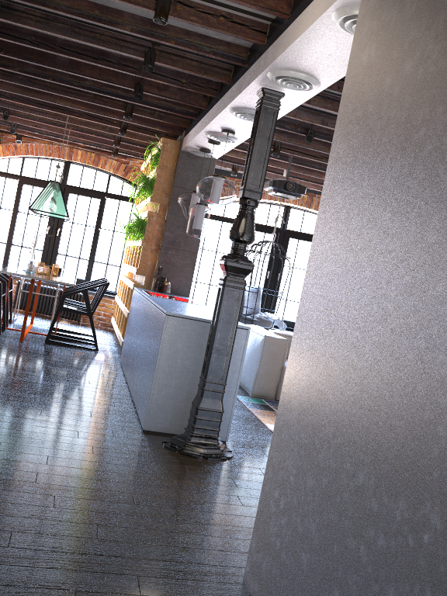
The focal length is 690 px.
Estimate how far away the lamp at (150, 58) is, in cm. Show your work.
Edge pixels: (152, 44), (148, 72)
Physical size ≈ 21.0 cm
Size in pixels = √((152 - 148)² + (72 - 44)²) = 28 px
Depth = focal length · physical size / size in pixels = 690 · 21.0 / 28 = 517.5 cm
